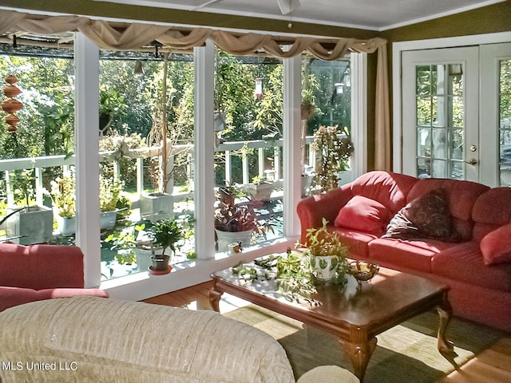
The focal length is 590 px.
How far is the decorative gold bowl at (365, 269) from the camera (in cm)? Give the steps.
Endpoints: (348, 265), (378, 272)
Physical size ≈ 18.7 cm
Apparent size = √((378 − 348)² + (272 − 265)²) = 31 px
Depth = focal length × physical size / apparent size = 590 × 18.7 / 31 = 355.9 cm
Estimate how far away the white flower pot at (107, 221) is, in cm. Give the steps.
Endpoints: (108, 211), (108, 229)
Physical size ≈ 14.0 cm
Apparent size = 229 − 211 = 18 px
Depth = focal length × physical size / apparent size = 590 × 14.0 / 18 = 458.9 cm
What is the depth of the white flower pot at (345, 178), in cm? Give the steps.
Endpoints: (345, 170), (345, 184)
Physical size ≈ 15.0 cm
Apparent size = 184 − 170 = 14 px
Depth = focal length × physical size / apparent size = 590 × 15.0 / 14 = 632.1 cm
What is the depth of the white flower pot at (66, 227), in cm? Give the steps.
Endpoints: (66, 216), (66, 236)
Physical size ≈ 14.3 cm
Apparent size = 236 − 216 = 20 px
Depth = focal length × physical size / apparent size = 590 × 14.3 / 20 = 421.9 cm
